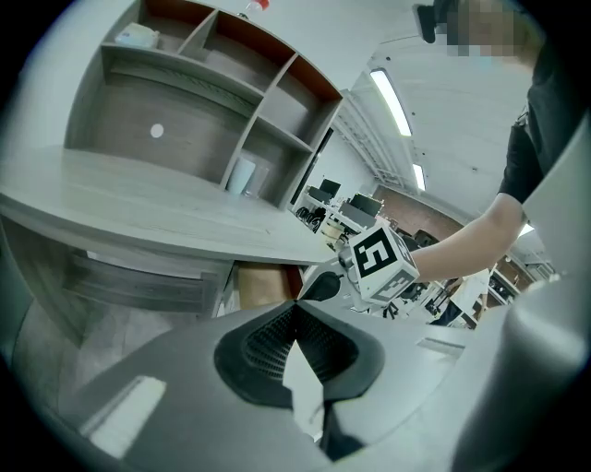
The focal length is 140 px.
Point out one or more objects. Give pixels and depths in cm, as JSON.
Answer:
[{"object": "drawer", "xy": [263, 286], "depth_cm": 34.3}]

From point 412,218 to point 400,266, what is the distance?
5.309 m

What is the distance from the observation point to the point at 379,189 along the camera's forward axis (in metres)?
4.766

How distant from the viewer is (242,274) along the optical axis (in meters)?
0.326

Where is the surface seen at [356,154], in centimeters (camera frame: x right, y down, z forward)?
(199.6, -253.6, 393.4)

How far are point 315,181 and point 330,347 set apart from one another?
13.488 ft

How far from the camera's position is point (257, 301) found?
0.304 m

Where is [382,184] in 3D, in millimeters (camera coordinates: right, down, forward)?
(3384, -1857, 4707)

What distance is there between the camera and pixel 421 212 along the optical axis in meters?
3.624

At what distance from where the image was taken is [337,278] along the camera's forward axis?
0.751 ft

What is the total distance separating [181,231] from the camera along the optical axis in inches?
6.61

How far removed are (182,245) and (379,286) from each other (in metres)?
0.244

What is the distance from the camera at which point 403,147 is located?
248.1 centimetres

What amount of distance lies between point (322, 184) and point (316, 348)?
3.724 m

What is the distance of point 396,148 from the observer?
2.670 meters

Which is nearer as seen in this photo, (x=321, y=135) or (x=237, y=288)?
(x=237, y=288)

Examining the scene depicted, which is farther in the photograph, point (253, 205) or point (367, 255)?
point (253, 205)
